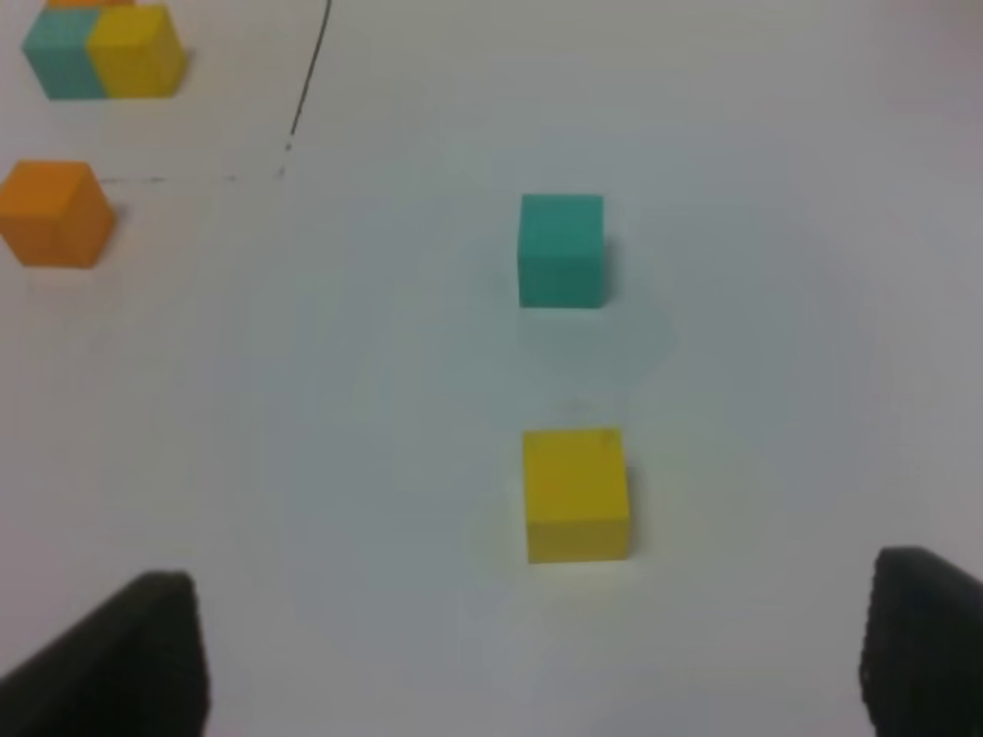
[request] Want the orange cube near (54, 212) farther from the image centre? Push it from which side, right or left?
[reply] right
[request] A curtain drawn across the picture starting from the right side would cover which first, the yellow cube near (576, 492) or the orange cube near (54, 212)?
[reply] the yellow cube
